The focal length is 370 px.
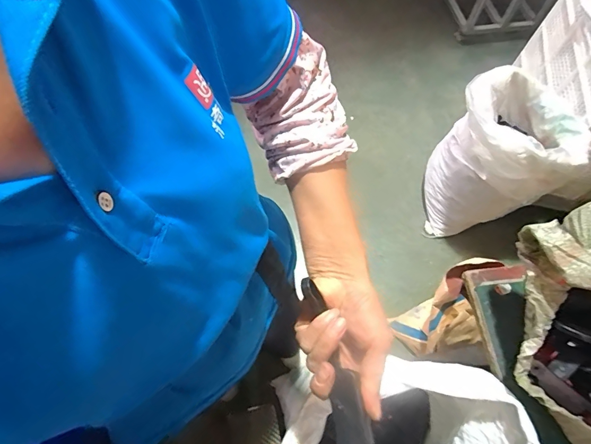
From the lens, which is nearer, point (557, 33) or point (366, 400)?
point (366, 400)

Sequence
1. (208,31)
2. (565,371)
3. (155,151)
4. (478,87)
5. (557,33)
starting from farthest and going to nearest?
(557,33) → (478,87) → (565,371) → (208,31) → (155,151)

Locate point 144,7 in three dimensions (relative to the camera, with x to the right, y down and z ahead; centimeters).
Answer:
(-7.7, -11.0, 18.4)

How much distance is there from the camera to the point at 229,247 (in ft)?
0.919

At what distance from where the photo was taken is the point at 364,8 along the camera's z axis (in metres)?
1.735

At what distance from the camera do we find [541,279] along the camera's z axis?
451mm

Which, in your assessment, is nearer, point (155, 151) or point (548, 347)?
point (155, 151)

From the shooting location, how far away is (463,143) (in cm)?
111.7

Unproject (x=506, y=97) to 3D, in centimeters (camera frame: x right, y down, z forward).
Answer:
(63.2, -37.4, 107.5)

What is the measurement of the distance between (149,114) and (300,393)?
3.477 ft

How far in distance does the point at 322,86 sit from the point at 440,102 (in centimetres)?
138.9

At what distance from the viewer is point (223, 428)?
3.600 feet

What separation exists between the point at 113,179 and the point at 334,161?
228 mm

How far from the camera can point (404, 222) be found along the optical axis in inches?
57.74

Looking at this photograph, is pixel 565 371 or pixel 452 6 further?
pixel 452 6

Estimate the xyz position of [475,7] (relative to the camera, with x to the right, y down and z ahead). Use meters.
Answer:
(0.735, -0.880, 1.445)

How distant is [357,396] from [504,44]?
5.534 feet

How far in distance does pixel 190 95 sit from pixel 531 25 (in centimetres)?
169.4

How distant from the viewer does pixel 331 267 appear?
0.361 meters

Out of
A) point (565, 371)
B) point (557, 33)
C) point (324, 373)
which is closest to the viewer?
point (324, 373)

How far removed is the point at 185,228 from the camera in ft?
0.777

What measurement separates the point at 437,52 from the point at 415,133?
0.385m
